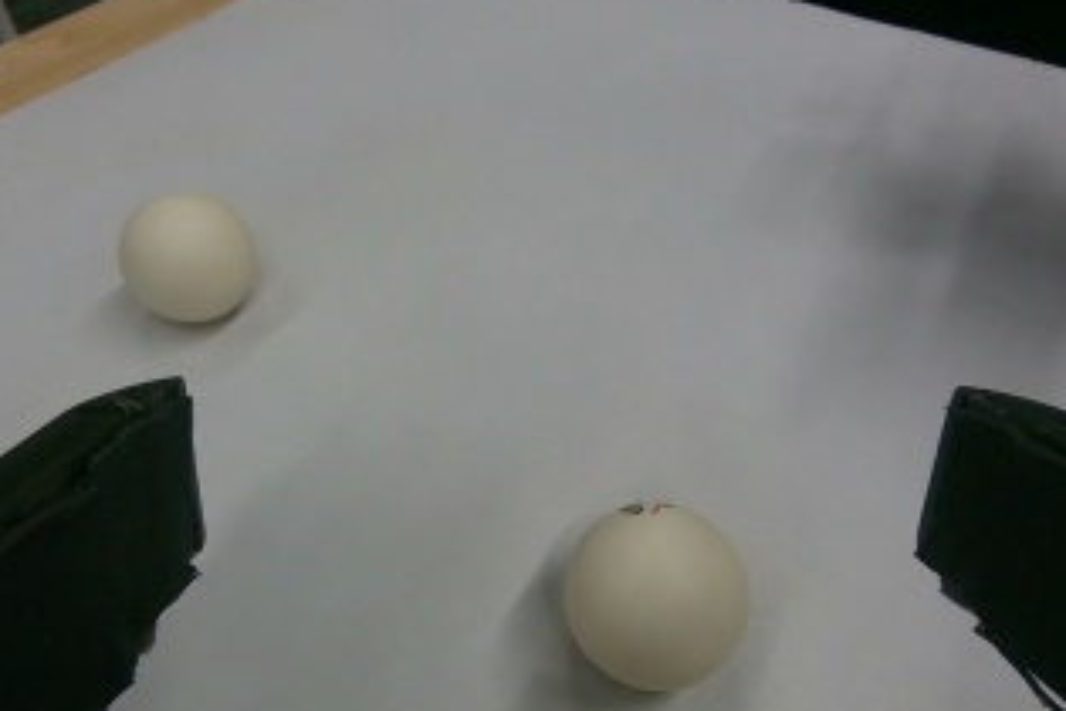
The width across the white ball at (658, 584) works out to 0.037 m.
